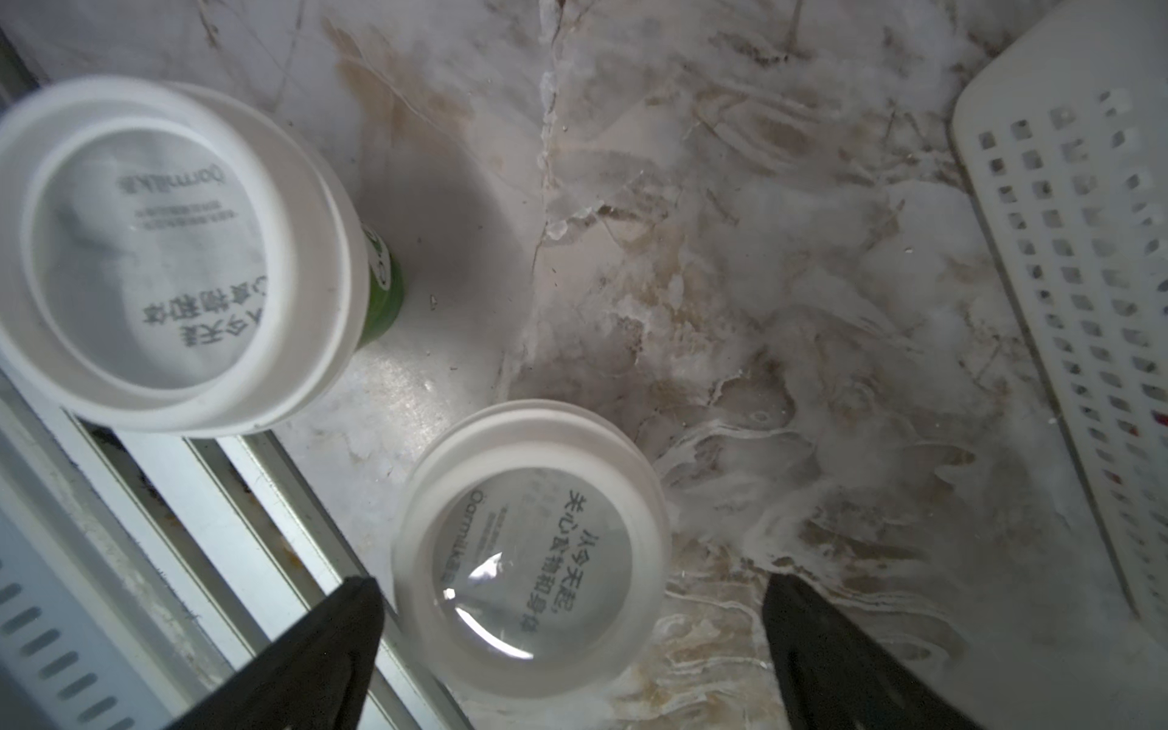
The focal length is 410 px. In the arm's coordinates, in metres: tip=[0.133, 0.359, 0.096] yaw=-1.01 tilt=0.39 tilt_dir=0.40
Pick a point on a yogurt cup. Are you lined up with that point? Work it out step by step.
Yogurt cup: pixel (530, 555)
Where the gripper would land: (575, 567)
Gap right in the picture: about -0.012 m
Gap up in the picture: about 0.003 m
Picture right, in the arm's axes = (cos(yaw), sin(yaw)) = (cos(-1.01), sin(-1.01)) = (0.532, -0.847)
Picture up, in the arm's axes = (-sin(yaw), cos(yaw)) = (0.847, 0.532)
Move = gap right * picture right + gap up * picture up = -0.012 * (0.532, -0.847) + 0.003 * (0.847, 0.532) = (-0.004, 0.012) m
Target = tip + move = (0.133, 0.359) + (-0.004, 0.012) = (0.129, 0.371) m
Length of the move = sqrt((-0.004)^2 + 0.012^2) = 0.013 m
Lined up (within 0.02 m)? 0.013 < 0.02, so yes
